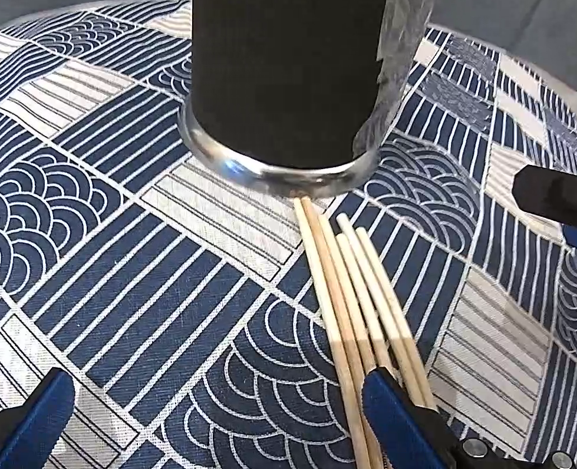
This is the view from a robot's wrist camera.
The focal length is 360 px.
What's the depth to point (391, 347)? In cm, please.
It's about 14.1cm away.

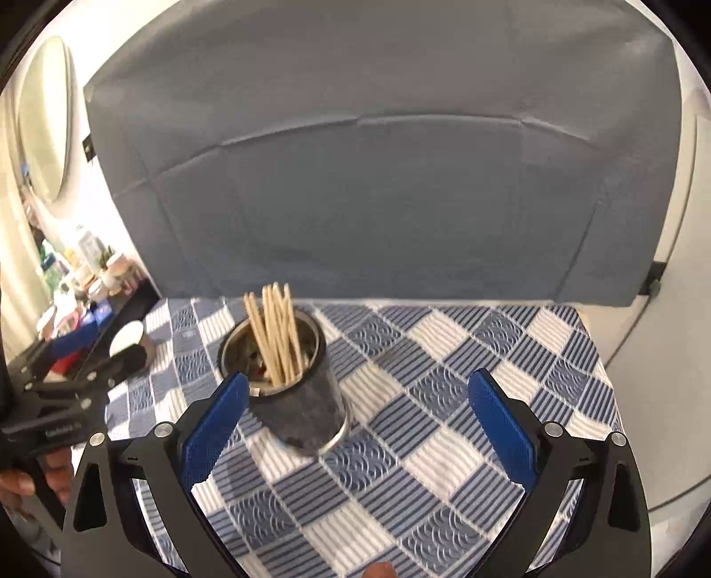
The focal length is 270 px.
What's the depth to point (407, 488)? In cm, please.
It's about 25.7cm away.

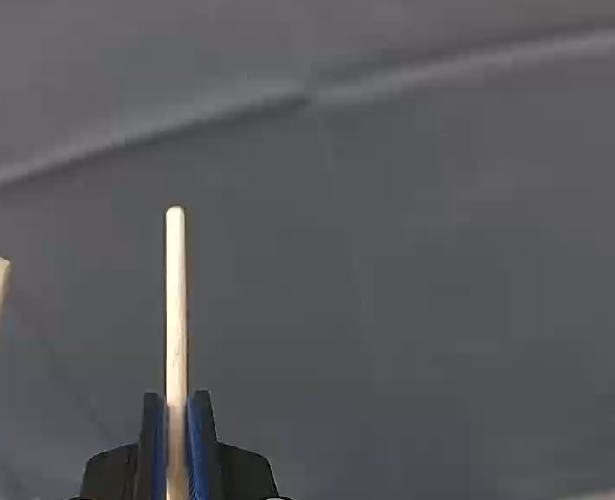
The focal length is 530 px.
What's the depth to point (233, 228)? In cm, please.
It's about 25.8cm away.

